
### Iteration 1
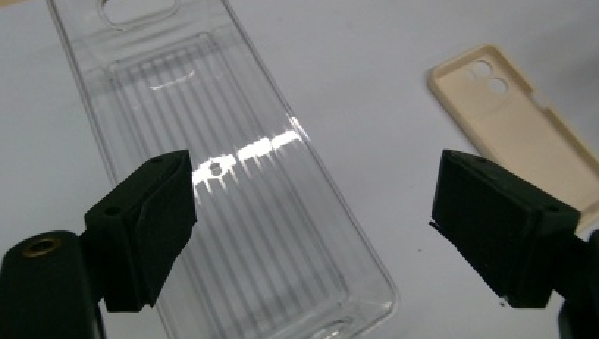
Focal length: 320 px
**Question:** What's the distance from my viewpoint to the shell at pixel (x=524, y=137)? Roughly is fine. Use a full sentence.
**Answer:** The range from the camera to the shell at pixel (x=524, y=137) is 11 inches.


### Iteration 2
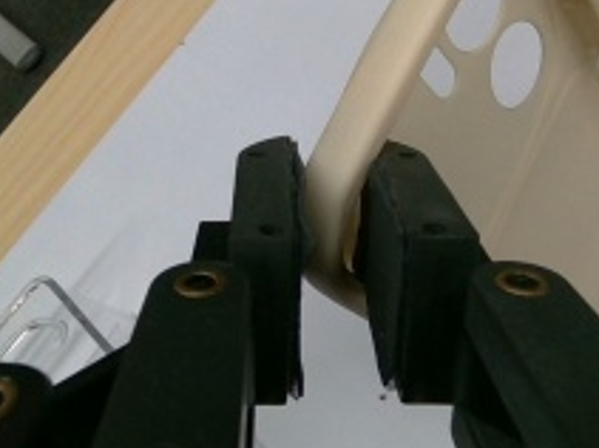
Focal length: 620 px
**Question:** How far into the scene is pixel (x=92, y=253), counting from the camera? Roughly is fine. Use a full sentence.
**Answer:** As far as I can tell, pixel (x=92, y=253) is 14 inches from the camera.


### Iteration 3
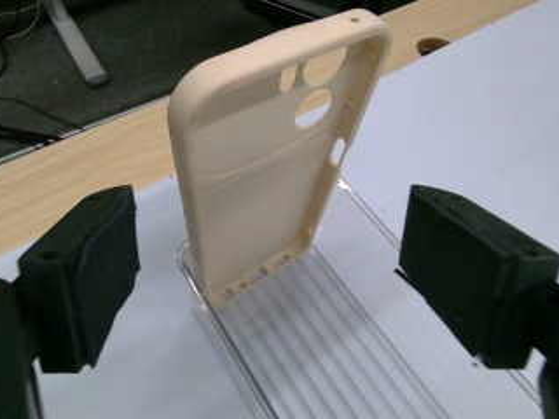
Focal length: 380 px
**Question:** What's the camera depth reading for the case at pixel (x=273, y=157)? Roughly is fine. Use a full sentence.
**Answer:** The distance between the camera and the case at pixel (x=273, y=157) comes out to 6 inches.

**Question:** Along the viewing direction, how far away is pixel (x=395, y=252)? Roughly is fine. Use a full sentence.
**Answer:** As far as I can tell, pixel (x=395, y=252) is 11 inches from the camera.


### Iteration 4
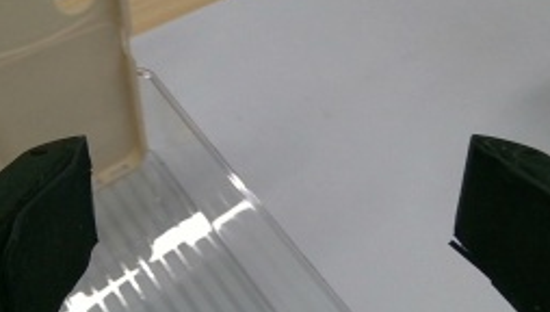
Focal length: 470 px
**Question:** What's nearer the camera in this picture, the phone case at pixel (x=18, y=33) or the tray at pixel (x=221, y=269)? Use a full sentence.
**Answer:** In the comparison between the phone case at pixel (x=18, y=33) and the tray at pixel (x=221, y=269), the closer to the camera is the phone case.

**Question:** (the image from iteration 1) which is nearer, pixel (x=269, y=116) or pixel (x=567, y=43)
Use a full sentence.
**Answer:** In the depth comparison of pixel (x=269, y=116) and pixel (x=567, y=43), the closer one is pixel (x=269, y=116).

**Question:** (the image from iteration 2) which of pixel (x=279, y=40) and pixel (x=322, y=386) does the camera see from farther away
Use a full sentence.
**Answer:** In terms of distance to the camera, between pixel (x=279, y=40) and pixel (x=322, y=386) the larger belongs to pixel (x=279, y=40).

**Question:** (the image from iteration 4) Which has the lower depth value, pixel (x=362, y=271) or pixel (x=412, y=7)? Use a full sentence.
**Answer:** Between pixel (x=412, y=7) and pixel (x=362, y=271), the nearer to the camera turns out to be pixel (x=362, y=271).

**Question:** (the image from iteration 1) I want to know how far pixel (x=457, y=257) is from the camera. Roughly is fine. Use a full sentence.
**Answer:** The scene depth at pixel (x=457, y=257) is 9 inches.

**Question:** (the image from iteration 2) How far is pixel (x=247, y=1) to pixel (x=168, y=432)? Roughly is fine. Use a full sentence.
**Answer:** As the crow flies, pixel (x=247, y=1) to pixel (x=168, y=432) is 14 inches.

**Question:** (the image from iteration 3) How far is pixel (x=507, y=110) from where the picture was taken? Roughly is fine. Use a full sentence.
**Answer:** Pixel (x=507, y=110) lies at roughly 15 inches from the camera.

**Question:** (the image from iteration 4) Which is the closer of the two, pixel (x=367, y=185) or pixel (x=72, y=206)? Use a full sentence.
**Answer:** Between pixel (x=367, y=185) and pixel (x=72, y=206), the one that comes first in depth is pixel (x=72, y=206).

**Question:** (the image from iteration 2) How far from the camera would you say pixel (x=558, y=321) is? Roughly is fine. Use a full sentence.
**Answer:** The picture puts pixel (x=558, y=321) at a depth of 3 inches.

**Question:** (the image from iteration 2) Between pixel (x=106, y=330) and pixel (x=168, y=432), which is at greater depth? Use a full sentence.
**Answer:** Out of pixel (x=106, y=330) and pixel (x=168, y=432), the one further from the camera is pixel (x=106, y=330).

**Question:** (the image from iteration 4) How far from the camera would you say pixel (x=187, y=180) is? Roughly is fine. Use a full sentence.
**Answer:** Pixel (x=187, y=180) appears at a camera distance of 12 inches.

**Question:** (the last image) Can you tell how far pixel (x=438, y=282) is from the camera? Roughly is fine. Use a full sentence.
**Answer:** As far as I can tell, pixel (x=438, y=282) is 11 inches from the camera.

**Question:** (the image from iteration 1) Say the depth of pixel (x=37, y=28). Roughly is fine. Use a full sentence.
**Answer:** Pixel (x=37, y=28) is at a depth of 10 inches.

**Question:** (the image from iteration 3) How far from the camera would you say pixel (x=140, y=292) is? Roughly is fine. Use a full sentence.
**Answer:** The camera is separated from pixel (x=140, y=292) by 9 inches.

